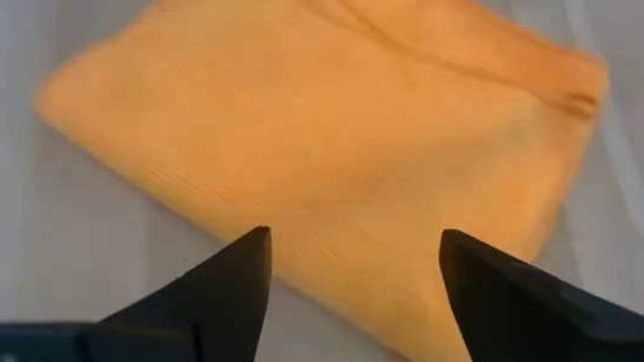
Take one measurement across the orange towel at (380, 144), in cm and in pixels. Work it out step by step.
Actual size ≈ 22.0 cm
Edge pixels: (141, 15), (546, 233)
Size in pixels = √((546 − 141)² + (233 − 15)²) = 460 px
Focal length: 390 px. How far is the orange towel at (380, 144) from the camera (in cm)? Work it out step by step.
Distance = focal length × actual size ÷ size in pixels = 390 × 22.0 ÷ 460 = 18.7 cm
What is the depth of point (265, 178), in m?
0.17
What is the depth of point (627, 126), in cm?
20.0
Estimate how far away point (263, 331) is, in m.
0.15
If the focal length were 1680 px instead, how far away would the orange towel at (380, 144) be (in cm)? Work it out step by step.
Distance = focal length × actual size ÷ size in pixels = 1680 × 22.0 ÷ 460 = 80.3 cm
